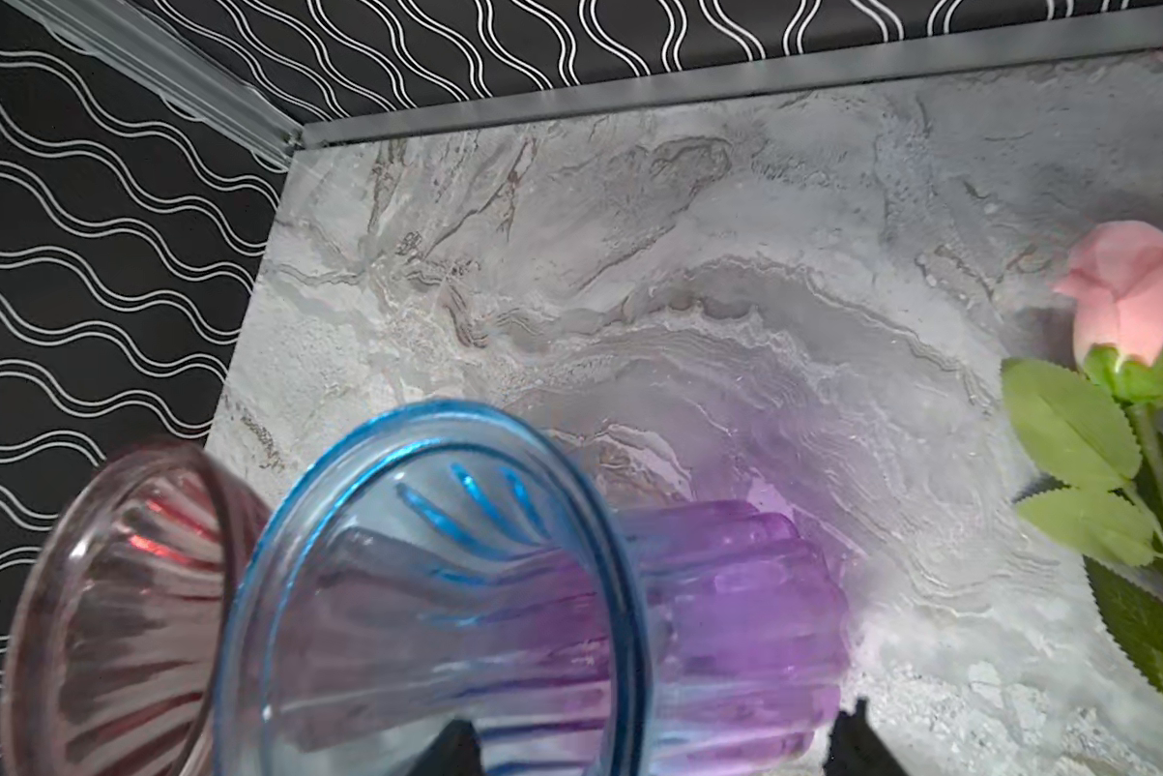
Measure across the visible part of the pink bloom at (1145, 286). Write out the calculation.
Actual size ≈ 4.9 cm
Edges: (1142, 362), (1148, 223)
Apparent size = √((1148 − 1142)² + (362 − 223)²) = 139 px
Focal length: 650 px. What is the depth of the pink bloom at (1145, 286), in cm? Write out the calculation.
Depth = focal length × actual size / apparent size = 650 × 4.9 / 139 = 22.9 cm
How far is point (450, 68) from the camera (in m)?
0.500
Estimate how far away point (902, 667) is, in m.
0.283
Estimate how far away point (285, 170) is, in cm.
60.8
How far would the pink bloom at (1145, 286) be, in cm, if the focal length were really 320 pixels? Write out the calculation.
Depth = focal length × actual size / apparent size = 320 × 4.9 / 139 = 11.3 cm
